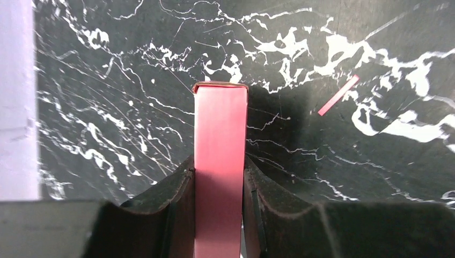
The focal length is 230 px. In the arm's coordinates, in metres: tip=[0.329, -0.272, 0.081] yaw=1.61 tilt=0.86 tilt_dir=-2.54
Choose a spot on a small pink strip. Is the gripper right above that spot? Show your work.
Small pink strip: pixel (354, 79)
Going straight down, the gripper lands at: (259, 140)
Offset right in the picture ≈ 0.069 m
Offset up in the picture ≈ 0.051 m
Picture right, in the arm's axes = (cos(yaw), sin(yaw)) = (cos(1.61), sin(1.61)) = (-0.039, 0.999)
Picture up, in the arm's axes = (-sin(yaw), cos(yaw)) = (-0.999, -0.039)
Move = offset right × picture right + offset up × picture up = 0.069 × (-0.039, 0.999) + 0.051 × (-0.999, -0.039) = (-0.054, 0.067) m
Goal = tip + move = (0.329, -0.272) + (-0.054, 0.067) = (0.275, -0.205) m
Length of the move = √((-0.054)² + 0.067²) = 0.086 m
Lined up (within 0.02 m)? 0.086 ≥ 0.02, so no
